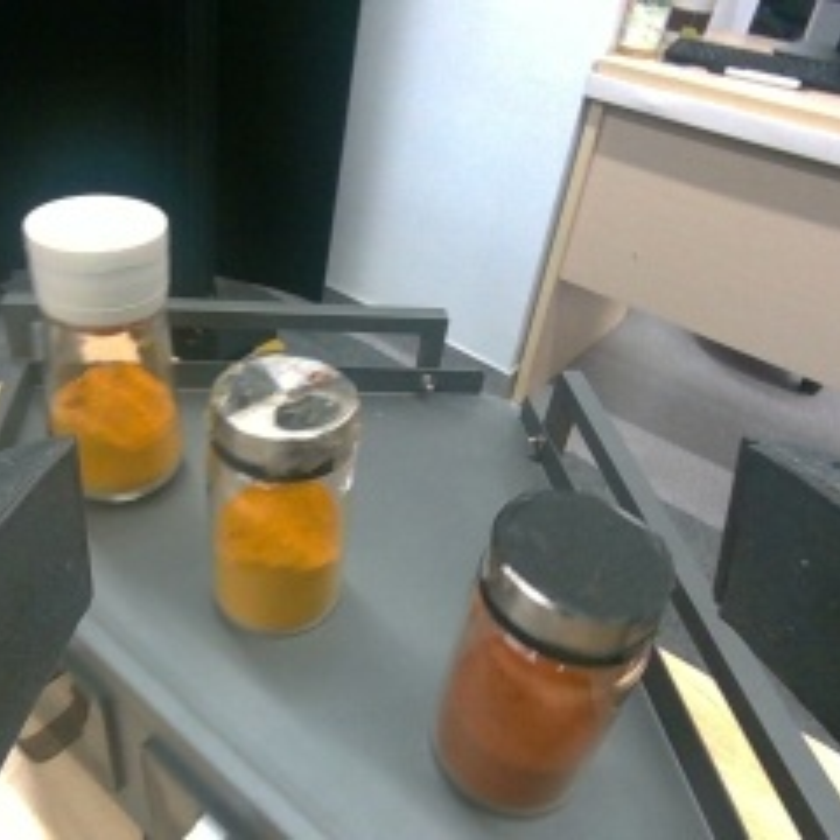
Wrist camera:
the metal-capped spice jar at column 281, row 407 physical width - 52 millimetres.
